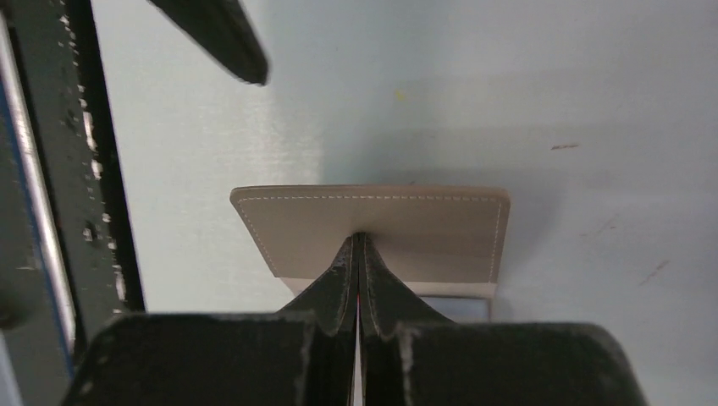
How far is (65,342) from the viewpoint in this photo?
0.839ft

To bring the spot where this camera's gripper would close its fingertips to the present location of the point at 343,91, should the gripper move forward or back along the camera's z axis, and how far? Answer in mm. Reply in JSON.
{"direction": "forward", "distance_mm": 22}

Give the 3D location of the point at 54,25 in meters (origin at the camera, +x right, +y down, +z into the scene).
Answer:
(-0.171, -0.098, 0.201)

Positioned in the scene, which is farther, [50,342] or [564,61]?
[50,342]

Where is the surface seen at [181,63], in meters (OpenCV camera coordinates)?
(-0.094, -0.073, 0.189)

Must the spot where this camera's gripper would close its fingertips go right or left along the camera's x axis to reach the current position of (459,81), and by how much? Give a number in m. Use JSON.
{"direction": "right", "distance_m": 0.044}

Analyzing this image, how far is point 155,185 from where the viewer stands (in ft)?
0.692

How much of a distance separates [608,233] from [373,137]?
0.366ft

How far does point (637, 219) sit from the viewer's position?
15.3 centimetres

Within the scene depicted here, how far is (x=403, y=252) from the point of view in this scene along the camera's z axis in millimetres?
154

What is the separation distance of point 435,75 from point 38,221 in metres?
0.265

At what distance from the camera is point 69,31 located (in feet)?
0.655

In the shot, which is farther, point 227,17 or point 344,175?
point 344,175

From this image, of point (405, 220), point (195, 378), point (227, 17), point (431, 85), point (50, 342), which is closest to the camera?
point (195, 378)

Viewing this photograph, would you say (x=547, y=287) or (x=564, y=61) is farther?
(x=547, y=287)

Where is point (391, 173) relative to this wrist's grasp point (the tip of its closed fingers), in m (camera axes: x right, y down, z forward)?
(0.016, -0.031, 0.025)

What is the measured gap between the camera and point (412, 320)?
0.237 ft

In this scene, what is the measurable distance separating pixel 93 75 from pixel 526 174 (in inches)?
9.35

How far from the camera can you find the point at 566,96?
14.9 centimetres

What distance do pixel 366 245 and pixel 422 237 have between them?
2.7 centimetres

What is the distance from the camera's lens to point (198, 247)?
213mm

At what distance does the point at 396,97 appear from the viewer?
0.166 m

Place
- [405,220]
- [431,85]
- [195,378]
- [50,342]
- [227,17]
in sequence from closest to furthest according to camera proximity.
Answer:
[195,378]
[227,17]
[405,220]
[431,85]
[50,342]

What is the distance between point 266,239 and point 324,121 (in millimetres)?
63

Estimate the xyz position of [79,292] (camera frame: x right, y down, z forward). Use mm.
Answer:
(-192, 61, 245)

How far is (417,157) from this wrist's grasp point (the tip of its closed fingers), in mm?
51

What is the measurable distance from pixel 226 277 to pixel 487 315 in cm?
14.5
